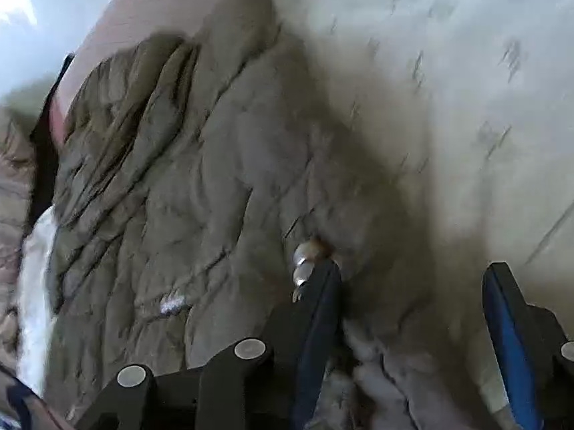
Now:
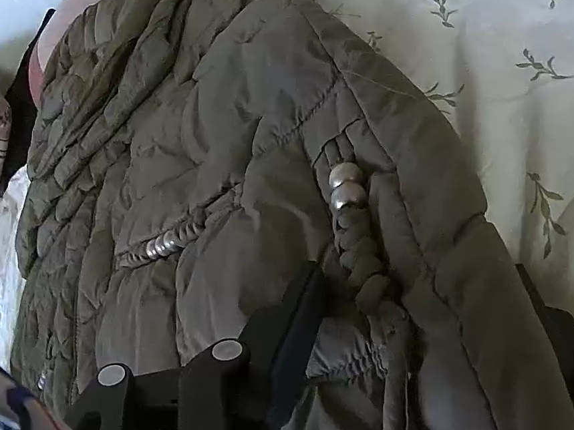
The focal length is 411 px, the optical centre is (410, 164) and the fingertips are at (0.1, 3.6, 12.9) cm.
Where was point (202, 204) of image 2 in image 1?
[205, 267]
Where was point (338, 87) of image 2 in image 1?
[310, 167]
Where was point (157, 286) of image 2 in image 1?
[171, 340]
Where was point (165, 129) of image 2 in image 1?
[175, 189]
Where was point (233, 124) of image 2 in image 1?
[229, 193]
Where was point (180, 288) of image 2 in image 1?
[188, 343]
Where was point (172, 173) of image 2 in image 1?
[181, 235]
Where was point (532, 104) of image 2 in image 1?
[486, 181]
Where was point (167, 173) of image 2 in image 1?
[176, 234]
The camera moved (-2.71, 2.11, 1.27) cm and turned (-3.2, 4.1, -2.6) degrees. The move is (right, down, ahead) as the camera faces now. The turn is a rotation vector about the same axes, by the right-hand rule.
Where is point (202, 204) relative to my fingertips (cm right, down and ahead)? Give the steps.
Same point in image 1: (205, 267)
Lens distortion: too large to triangulate
Depth ≈ 17.7 cm
Right of the camera ≈ -9.9 cm
Down from the camera ≈ 1.9 cm
Offset = (right, down, depth) - fingertips = (-9.9, 1.9, 17.7) - (0.1, 3.6, 12.9) = (-10.0, -1.7, 4.8) cm
Between the fingers? no
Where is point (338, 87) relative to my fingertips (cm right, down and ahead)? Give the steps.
Same point in image 1: (310, 167)
Lens distortion: small
Without the rotation = (310, 167) rotated by (3.2, -4.1, 2.6) degrees = (279, 139)
Shift in x = 279 - 338 = -59 px
Pixels from centre = 279 - 410 = -131 px
Depth = (focal length × move right - pixels from centre × move ahead) / shift = (411 × (-2.71) - (-131) × 1.27) / (-59) = (-1113.81 - (-166.37)) / (-59) = -947.44 / (-59) = 16.1 cm
Right of the camera = (x - centre x) × depth / focal length = (338 - 410) × 16.1 / 411 = -2.8 cm
Down from the camera = (y - centre y) × depth / focal length = (87 - 164) × 16.1 / 411 = -3.0 cm
Offset = (right, down, depth) - fingertips = (-2.8, -3.0, 16.1) - (0.1, 3.6, 12.9) = (-2.9, -6.6, 3.2) cm
Between the fingers? no
